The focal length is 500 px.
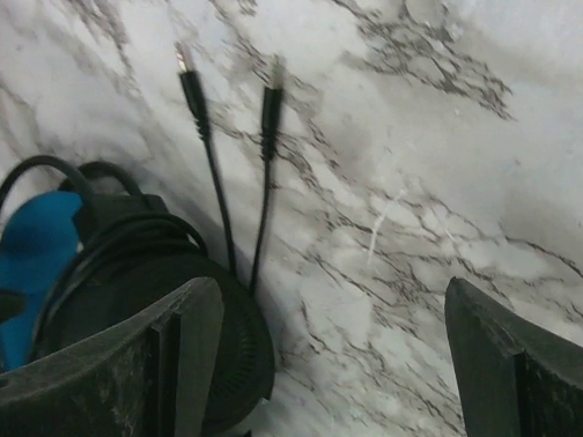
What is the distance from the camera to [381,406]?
242mm

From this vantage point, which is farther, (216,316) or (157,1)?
(157,1)

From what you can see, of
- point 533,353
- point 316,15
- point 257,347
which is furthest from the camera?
point 257,347

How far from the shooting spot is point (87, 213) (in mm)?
253

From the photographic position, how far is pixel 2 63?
1.157 feet

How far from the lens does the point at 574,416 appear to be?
0.193ft

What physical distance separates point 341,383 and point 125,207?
139mm

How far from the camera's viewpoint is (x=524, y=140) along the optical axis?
176mm

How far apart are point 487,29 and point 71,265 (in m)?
0.200

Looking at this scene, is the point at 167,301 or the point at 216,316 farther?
the point at 216,316

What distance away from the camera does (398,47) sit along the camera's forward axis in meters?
0.195

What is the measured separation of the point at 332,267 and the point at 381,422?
82 mm

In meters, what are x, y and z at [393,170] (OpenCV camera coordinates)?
(0.043, -0.020, 0.209)

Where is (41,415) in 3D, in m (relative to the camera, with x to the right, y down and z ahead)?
(-0.032, 0.025, 0.068)

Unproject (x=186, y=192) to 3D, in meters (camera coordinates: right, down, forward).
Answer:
(-0.056, -0.014, 0.283)

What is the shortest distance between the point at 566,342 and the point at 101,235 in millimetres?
205

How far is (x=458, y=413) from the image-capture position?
219 millimetres

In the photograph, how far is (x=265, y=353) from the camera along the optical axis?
0.818ft

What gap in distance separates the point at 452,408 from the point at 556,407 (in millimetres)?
171

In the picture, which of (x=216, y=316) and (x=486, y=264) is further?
(x=486, y=264)

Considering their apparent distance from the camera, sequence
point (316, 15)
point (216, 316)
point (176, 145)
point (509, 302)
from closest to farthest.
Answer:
1. point (216, 316)
2. point (509, 302)
3. point (316, 15)
4. point (176, 145)

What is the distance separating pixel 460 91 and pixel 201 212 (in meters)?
0.154

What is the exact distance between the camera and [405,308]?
0.222 meters
